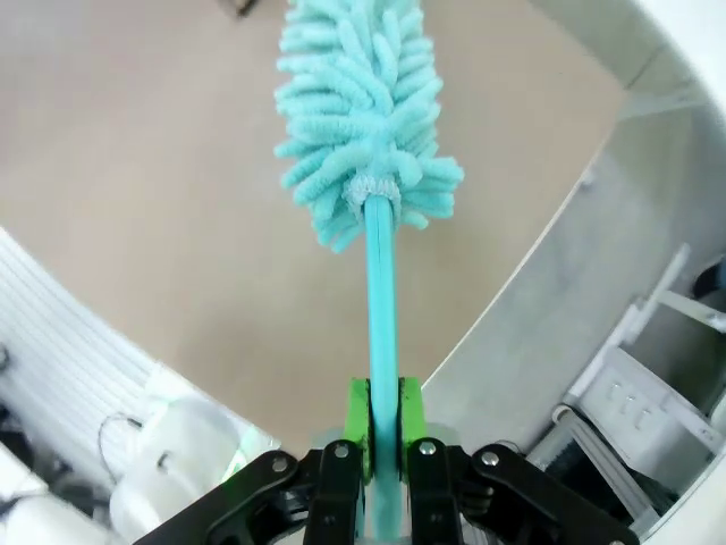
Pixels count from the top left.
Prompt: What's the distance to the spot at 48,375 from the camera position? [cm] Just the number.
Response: 61.4

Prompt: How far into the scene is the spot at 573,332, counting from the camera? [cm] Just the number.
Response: 134.6

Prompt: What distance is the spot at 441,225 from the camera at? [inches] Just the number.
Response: 16.1

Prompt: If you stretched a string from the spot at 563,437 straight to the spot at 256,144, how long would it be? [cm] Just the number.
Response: 140.7

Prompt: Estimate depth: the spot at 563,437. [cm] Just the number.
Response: 128.1

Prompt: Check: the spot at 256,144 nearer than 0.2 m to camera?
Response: No.

